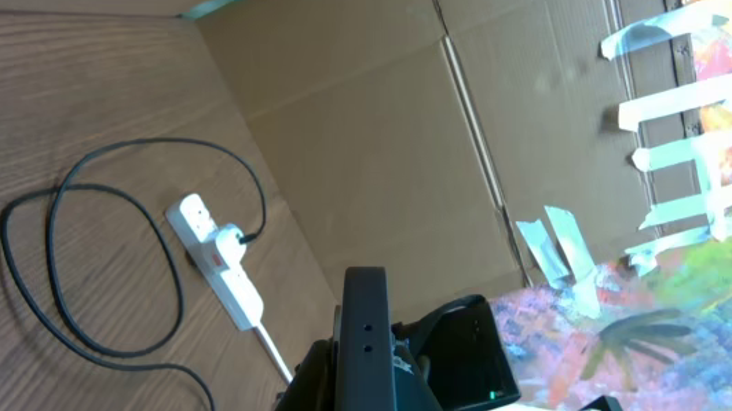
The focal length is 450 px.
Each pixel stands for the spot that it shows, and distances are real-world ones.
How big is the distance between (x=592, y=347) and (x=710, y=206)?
0.424 metres

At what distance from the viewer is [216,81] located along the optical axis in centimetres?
87.1

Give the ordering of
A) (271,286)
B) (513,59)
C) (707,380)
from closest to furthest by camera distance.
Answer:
(271,286)
(513,59)
(707,380)

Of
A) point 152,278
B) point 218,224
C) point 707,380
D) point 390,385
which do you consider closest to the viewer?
point 390,385

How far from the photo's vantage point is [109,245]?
468 millimetres

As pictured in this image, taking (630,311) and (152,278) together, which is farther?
(630,311)

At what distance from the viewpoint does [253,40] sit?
2.884ft

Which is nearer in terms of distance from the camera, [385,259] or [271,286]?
[271,286]

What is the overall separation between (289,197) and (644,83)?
2.497 feet

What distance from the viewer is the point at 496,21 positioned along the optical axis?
84.0 centimetres

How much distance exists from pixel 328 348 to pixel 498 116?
2.919 ft

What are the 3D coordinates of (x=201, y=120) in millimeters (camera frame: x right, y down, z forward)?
(-278, -144, 755)

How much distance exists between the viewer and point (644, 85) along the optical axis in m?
0.870

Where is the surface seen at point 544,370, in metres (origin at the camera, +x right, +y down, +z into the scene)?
(0.459, 0.425, 1.143)

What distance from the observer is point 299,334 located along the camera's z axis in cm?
82.5

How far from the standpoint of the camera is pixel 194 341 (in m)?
0.542

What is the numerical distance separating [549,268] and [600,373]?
0.354 meters

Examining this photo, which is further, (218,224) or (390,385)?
(218,224)

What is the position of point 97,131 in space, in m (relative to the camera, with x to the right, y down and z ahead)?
(-0.309, -0.085, 0.510)

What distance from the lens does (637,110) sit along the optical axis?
888 mm

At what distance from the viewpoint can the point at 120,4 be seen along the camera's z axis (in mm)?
598

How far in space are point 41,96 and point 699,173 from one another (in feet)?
3.732

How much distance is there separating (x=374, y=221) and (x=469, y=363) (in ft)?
2.482
